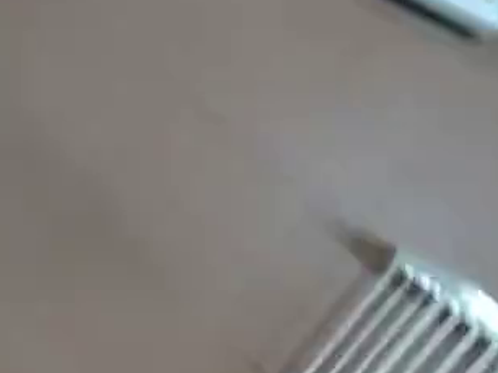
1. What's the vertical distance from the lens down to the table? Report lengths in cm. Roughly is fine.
61 cm
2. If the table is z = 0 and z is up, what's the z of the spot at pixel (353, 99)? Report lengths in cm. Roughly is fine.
0 cm
